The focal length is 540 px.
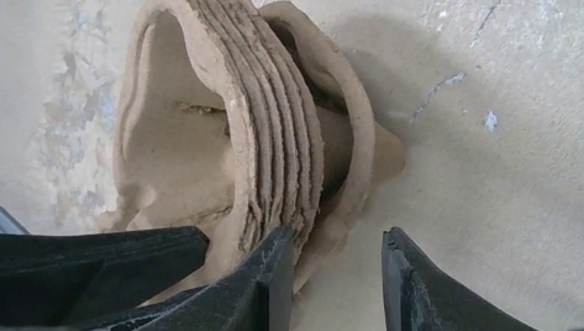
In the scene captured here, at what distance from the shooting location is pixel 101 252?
145 millimetres

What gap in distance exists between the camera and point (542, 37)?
0.591ft

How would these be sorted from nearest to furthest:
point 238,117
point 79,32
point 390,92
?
point 238,117, point 390,92, point 79,32

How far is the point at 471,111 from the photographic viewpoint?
201mm

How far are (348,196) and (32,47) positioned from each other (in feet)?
1.146

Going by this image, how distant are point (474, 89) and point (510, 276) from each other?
73 mm

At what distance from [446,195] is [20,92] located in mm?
371

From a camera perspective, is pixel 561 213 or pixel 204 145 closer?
pixel 561 213

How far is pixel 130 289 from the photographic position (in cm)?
15.3

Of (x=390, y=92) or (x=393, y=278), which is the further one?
(x=390, y=92)

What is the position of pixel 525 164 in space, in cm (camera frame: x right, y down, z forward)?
(8.6, 0.0, 19.0)

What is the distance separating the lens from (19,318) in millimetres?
138

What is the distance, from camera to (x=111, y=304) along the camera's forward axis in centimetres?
15.2

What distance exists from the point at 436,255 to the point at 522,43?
0.091m

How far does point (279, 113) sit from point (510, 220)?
10.6 centimetres

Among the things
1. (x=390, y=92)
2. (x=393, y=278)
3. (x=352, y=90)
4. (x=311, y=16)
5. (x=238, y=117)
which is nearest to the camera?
(x=393, y=278)

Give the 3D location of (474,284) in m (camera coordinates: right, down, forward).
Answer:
(0.074, 0.048, 0.211)

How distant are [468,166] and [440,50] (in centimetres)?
4.7

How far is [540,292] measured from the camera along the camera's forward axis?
0.193 metres

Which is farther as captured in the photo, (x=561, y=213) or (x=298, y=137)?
(x=561, y=213)

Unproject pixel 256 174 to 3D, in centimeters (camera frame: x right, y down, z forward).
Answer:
(-0.9, 0.2, 13.9)

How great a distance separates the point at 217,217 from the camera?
0.218 m

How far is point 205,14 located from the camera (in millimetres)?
160
